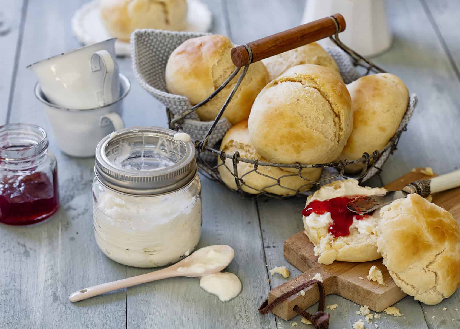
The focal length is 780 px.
Give me the depth of the jam jar at (146, 197). (in cm)
Depth: 64.4 centimetres.
From where this photo was taken, how far away is the white enamel cup at (83, 122), in cm?
Looks like 78.3 centimetres.
What is the distance between the camera and point (138, 245), in cm?
It's 66.5 centimetres away.
camera to the wire mesh basket distance pls
(in cm)
Somewhere near 67.9 centimetres.
the camera and the knitted grey cloth less than 61 centimetres apart? Write 1 for yes and 0 for no.
0
From the camera, how far is the bread roll at (301, 117), in cm?
The camera is 67.2 centimetres from the bread roll at (301, 117).
